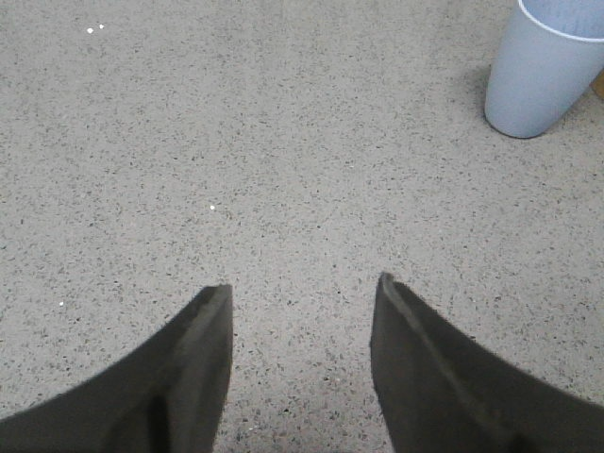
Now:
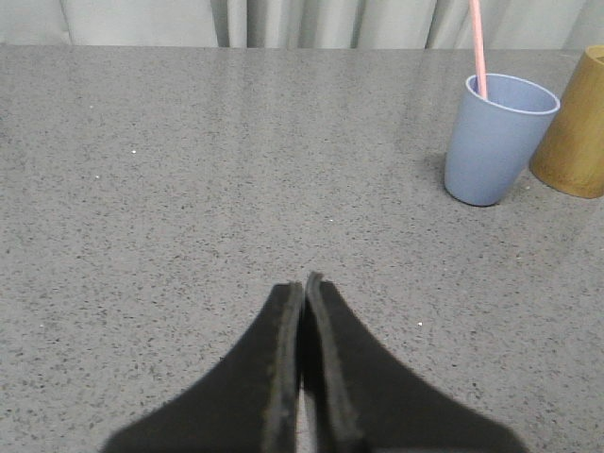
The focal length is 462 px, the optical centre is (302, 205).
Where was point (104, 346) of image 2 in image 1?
[123, 325]
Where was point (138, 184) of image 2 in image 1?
[145, 131]
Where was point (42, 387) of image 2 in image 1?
[70, 369]
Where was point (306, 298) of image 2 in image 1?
on the gripper
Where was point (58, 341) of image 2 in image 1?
[80, 320]
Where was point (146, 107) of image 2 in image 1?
[149, 25]
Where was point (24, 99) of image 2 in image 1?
[19, 26]
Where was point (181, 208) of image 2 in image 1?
[192, 159]
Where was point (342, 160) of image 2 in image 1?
[367, 85]
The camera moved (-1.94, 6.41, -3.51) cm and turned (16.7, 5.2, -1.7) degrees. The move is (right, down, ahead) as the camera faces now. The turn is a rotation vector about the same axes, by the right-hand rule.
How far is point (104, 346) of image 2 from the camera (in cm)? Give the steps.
In image 1: (123, 325)
Lens distortion: small
Corrected for the turn = (123, 325) rotated by (-16.7, -5.2, 1.7) degrees = (38, 488)
Parallax in y = 488 - 346 = 142 px
Pixels from centre = 488 - 205 = 283 px
Depth = (focal length · move down - pixels from centre · move ahead) / parallax = (462 · 6.41 - 283 · (-3.51)) / 142 = (2961.42 - (-993.33)) / 142 = 3954.75 / 142 = 27.9 cm
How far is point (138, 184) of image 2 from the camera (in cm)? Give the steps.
In image 1: (145, 131)
Lens distortion: small
Corrected for the turn = (145, 131) rotated by (-16.7, -5.2, 1.7) degrees = (98, 261)
Parallax in y = 261 - 184 = 77 px
Pixels from centre = 261 - 205 = 56 px
Depth = (focal length · move down - pixels from centre · move ahead) / parallax = (462 · 6.41 - 56 · (-3.51)) / 77 = (2961.42 - (-196.56)) / 77 = 3157.98 / 77 = 41.0 cm
